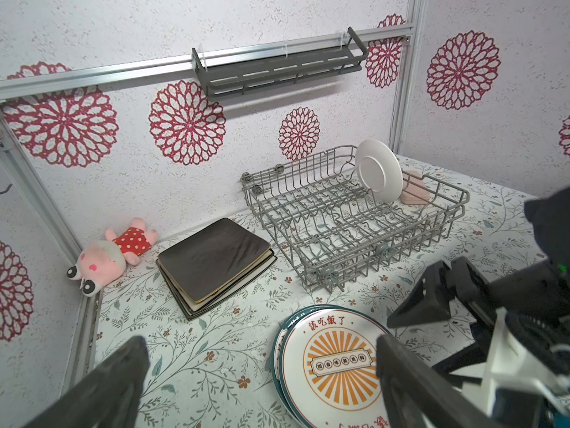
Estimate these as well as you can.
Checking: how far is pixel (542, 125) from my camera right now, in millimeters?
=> 707 mm
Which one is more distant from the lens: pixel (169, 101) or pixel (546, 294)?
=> pixel (169, 101)
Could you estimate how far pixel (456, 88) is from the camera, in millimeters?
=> 841 mm
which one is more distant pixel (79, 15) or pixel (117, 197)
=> pixel (117, 197)
